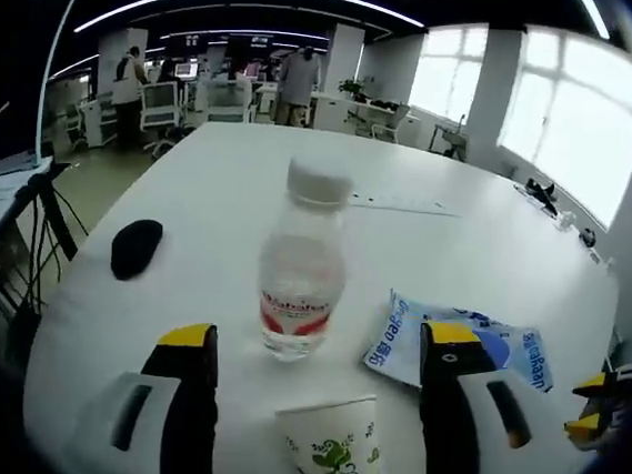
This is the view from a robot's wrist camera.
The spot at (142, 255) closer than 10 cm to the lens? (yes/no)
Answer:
No.
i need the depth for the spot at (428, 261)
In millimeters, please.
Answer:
Around 343 mm.
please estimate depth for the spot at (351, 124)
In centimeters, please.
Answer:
Depth: 308.1 cm.
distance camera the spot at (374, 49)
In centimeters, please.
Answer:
476.2 cm, roughly.
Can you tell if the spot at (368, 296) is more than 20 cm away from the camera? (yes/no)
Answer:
Yes.
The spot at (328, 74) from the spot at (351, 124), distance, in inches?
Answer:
Just about 111.5 in.
